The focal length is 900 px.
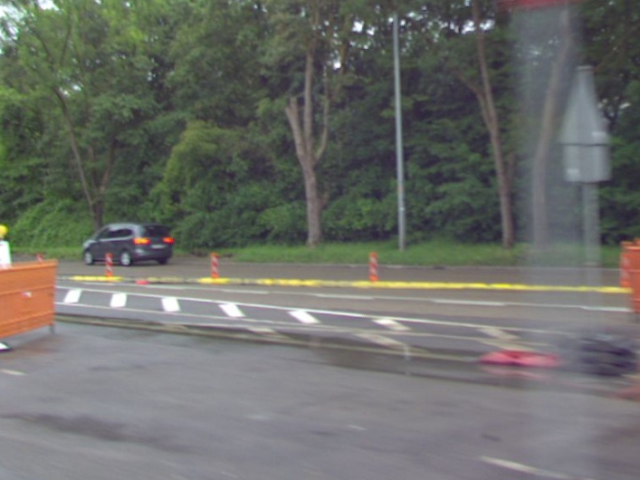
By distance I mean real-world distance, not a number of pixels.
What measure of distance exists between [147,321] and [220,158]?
76.3 ft

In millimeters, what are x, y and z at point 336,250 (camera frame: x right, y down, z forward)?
(614, 355, 33176)

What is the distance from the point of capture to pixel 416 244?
32.4 m

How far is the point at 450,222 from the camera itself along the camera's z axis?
32.9 meters

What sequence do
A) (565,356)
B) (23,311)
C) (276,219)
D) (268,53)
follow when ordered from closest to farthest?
(565,356) → (23,311) → (276,219) → (268,53)

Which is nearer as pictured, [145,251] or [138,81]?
[145,251]

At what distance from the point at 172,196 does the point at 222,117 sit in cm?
413

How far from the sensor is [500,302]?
16.2 metres

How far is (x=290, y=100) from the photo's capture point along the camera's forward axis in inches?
1462

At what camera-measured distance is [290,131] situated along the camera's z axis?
37529 mm

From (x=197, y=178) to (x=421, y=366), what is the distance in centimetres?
2971

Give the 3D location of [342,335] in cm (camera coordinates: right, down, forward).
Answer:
(33, 130, 1270)

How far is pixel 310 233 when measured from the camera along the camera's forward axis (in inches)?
1359

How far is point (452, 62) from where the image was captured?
88.3 ft

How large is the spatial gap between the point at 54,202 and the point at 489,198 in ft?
108

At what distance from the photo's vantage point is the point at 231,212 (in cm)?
3889

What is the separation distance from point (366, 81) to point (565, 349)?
28039 mm

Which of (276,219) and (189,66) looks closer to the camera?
(276,219)

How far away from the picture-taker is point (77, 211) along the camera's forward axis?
173 feet

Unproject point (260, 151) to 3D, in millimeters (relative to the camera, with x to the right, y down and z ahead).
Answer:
(-2662, -3900, 41077)

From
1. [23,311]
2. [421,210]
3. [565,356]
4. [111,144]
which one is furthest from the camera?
[111,144]

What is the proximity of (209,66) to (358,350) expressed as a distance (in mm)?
31371

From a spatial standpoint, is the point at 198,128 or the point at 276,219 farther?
the point at 198,128
